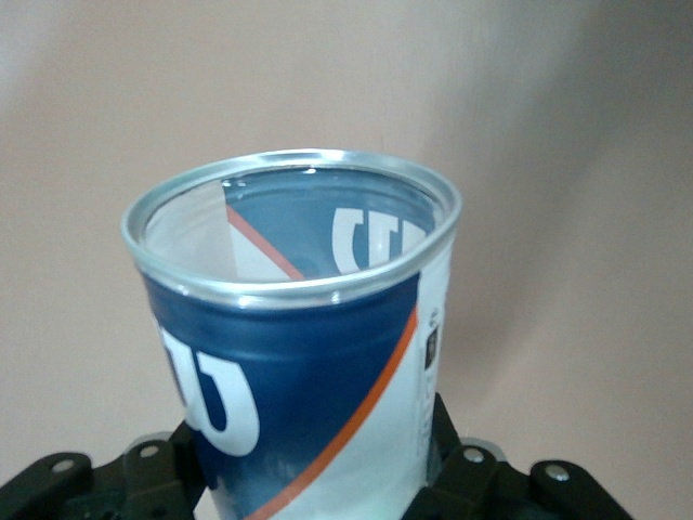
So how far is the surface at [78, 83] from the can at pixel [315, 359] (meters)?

Roughly 0.371 m

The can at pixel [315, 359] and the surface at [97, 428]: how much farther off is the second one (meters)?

Roughly 0.303 m

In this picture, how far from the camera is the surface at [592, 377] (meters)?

Roughly 0.306 m

